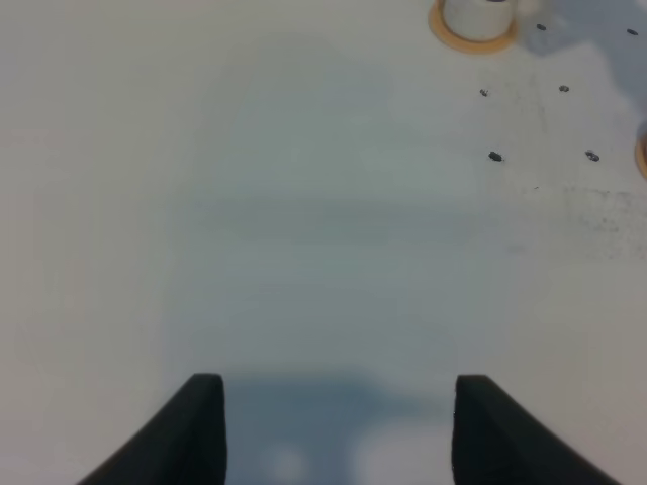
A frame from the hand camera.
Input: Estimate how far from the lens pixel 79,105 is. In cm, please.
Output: Approximately 41.3 centimetres.
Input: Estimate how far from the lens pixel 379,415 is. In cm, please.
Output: Approximately 31.0 centimetres.
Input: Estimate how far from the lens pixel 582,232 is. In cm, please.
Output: Approximately 38.3 centimetres.
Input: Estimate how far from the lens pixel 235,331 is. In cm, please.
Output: Approximately 33.0 centimetres.
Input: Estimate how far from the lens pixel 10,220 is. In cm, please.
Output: Approximately 35.9 centimetres.
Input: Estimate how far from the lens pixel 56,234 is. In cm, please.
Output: Approximately 35.5 centimetres.
